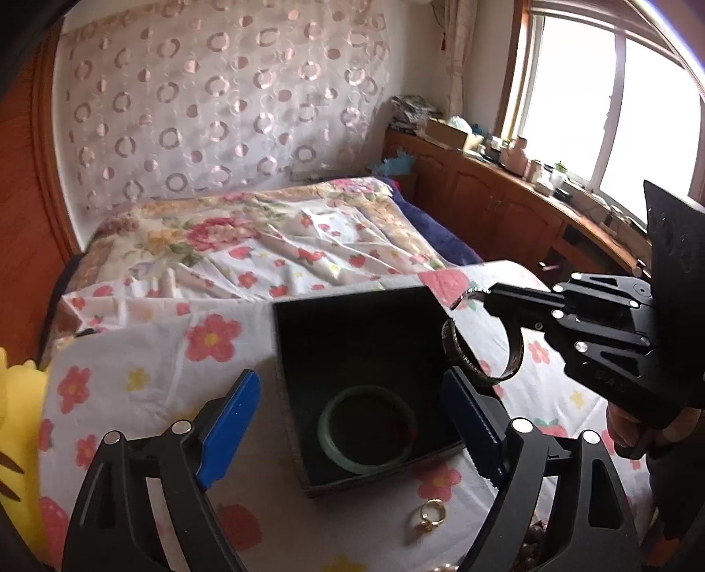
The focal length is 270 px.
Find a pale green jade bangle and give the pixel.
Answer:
[367,430]

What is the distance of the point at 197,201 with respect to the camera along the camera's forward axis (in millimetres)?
1006

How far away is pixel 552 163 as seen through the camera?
117.1 centimetres

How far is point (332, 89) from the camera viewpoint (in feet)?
4.776

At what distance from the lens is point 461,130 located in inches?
52.04

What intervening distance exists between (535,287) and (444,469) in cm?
32.3

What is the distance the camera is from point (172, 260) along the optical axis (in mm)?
692

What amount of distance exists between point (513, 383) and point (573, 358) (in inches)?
5.66

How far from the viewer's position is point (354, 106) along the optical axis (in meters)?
1.597

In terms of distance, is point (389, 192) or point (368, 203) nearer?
point (368, 203)

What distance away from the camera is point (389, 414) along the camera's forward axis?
19.1cm

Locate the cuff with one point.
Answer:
(467, 365)

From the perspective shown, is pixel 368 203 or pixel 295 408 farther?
pixel 368 203

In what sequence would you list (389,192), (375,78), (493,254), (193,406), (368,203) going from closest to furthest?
(193,406)
(368,203)
(389,192)
(493,254)
(375,78)

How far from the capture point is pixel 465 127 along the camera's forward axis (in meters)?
1.332

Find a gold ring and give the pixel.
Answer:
(430, 522)

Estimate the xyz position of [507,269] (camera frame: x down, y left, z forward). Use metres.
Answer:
(-0.048, -0.245, 0.375)

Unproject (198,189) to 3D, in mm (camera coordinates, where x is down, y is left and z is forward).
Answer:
(-761, 1058, 1545)

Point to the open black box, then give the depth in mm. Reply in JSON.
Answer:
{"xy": [353, 325], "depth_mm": 215}

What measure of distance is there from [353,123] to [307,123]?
344 millimetres

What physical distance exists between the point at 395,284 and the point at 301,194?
965mm
